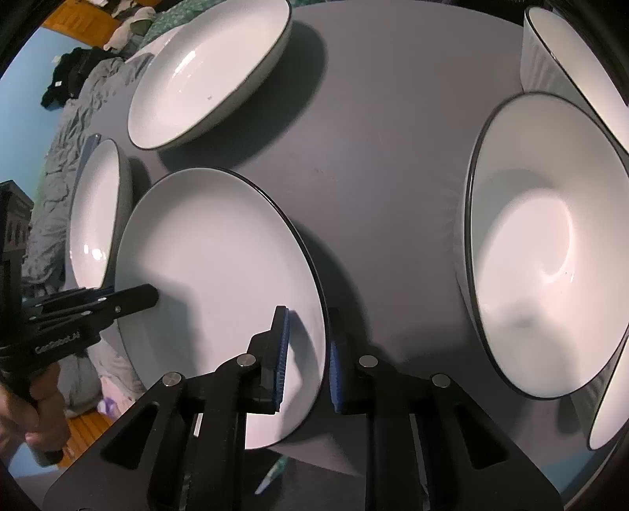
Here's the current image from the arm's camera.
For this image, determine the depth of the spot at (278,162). about 13.1 centimetres
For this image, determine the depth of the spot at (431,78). about 9.9 centimetres
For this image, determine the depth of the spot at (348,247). about 11.9 centimetres
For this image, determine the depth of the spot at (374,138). about 11.3 centimetres
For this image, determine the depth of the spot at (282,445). about 12.7 centimetres
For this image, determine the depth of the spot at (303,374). about 10.8 centimetres
